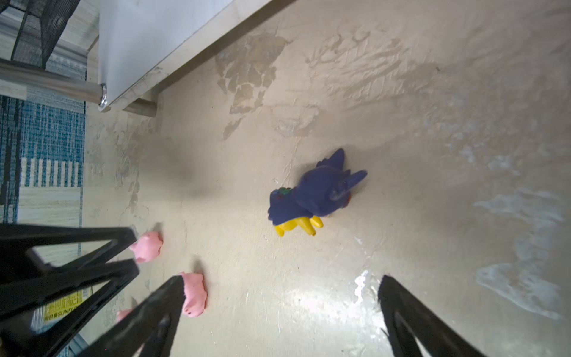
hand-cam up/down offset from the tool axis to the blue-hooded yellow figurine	Up by 1.8 centimeters.
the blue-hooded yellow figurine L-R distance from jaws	Right by 2.6 centimeters.
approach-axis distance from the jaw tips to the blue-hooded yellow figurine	4.9 centimeters.
